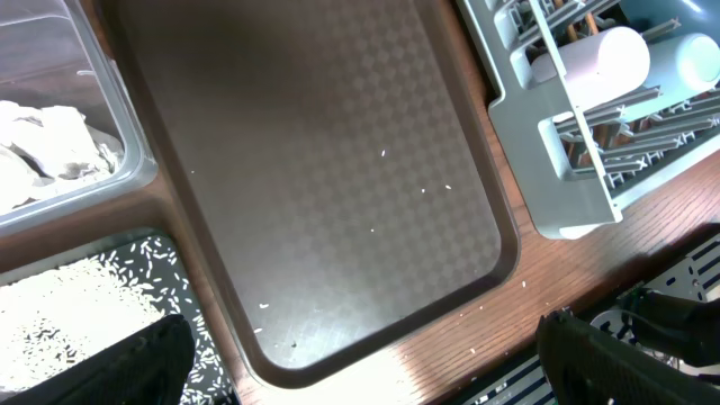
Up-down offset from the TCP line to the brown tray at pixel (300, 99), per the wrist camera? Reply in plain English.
The up/down offset of the brown tray from the tool axis, in the gripper's own frame, is 0.3 inches up.
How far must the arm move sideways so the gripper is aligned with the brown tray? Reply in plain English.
The left/right gap between the gripper fingers and the brown tray measures 2.3 inches left.
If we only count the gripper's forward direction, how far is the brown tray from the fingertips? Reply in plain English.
Looking down the gripper's axis, the fingertips are behind the brown tray by 11.2 inches.
